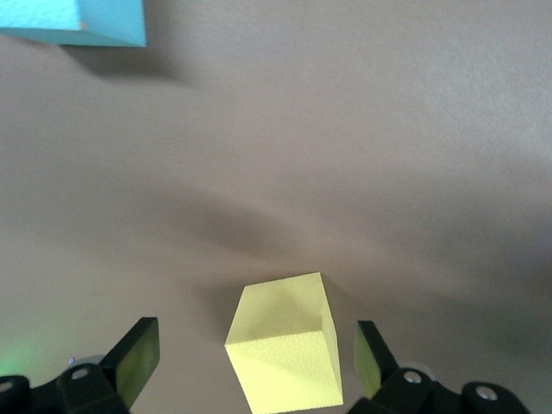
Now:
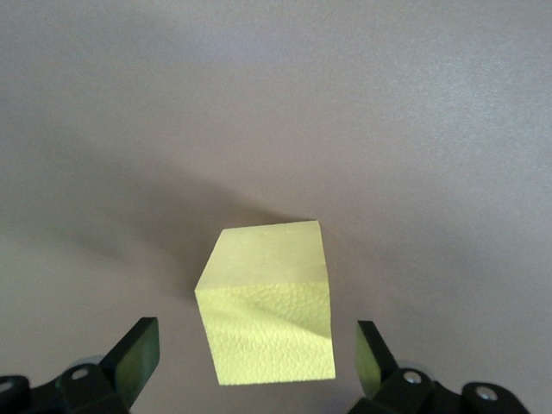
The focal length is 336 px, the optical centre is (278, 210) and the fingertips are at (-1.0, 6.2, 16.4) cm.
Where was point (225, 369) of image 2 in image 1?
[256, 404]
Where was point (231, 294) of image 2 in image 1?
[251, 347]
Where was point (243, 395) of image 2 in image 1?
out of view
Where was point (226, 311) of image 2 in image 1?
[249, 360]
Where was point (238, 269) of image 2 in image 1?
[256, 324]
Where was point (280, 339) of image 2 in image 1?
[294, 378]
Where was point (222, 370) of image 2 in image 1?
[253, 404]
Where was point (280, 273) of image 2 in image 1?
[287, 327]
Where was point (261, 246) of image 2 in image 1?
[274, 301]
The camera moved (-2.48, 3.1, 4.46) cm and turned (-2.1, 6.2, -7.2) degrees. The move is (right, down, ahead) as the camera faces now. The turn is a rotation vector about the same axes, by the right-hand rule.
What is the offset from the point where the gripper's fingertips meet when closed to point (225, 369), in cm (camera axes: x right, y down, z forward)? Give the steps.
Same point in image 1: (256, 404)
Lens distortion: small
Corrected for the turn = (256, 404) rotated by (2.1, -6.2, 7.2) degrees = (197, 385)
Shift in x = 197 - 225 = -28 px
Pixels from centre = 197 - 278 = -81 px
Depth = (focal length · move right - pixels from centre · move ahead) / shift = (336 · (-2.48) - (-81) · 4.46) / (-28) = (-833.28 - (-361.26)) / (-28) = -472.02 / (-28) = 16.9 cm
Right of the camera = (x - centre x) · depth / focal length = (225 - 278) · 16.9 / 336 = -2.7 cm
Down from the camera = (y - centre y) · depth / focal length = (369 - 210) · 16.9 / 336 = 8.0 cm
Offset = (right, down, depth) - fingertips = (-2.7, 8.0, 16.9) - (-1.0, 6.2, 16.4) = (-1.7, 1.8, 0.5) cm
Between the fingers? no
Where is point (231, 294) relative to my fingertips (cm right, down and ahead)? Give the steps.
Same point in image 1: (251, 347)
Lens distortion: small
Corrected for the turn = (251, 347) rotated by (2.1, -6.2, 7.2) degrees = (198, 328)
Shift in y = 328 - 294 = 34 px
Pixels from centre = 328 - 210 = 118 px
Depth = (focal length · move down - pixels from centre · move ahead) / shift = (336 · 3.1 - 118 · 4.46) / 34 = (1041.6 - 526.28) / 34 = 515.32 / 34 = 15.2 cm
Right of the camera = (x - centre x) · depth / focal length = (231 - 278) · 15.2 / 336 = -2.1 cm
Down from the camera = (y - centre y) · depth / focal length = (294 - 210) · 15.2 / 336 = 3.8 cm
Offset = (right, down, depth) - fingertips = (-2.1, 3.8, 15.2) - (-1.0, 6.2, 16.4) = (-1.1, -2.4, -1.2) cm
Between the fingers? no
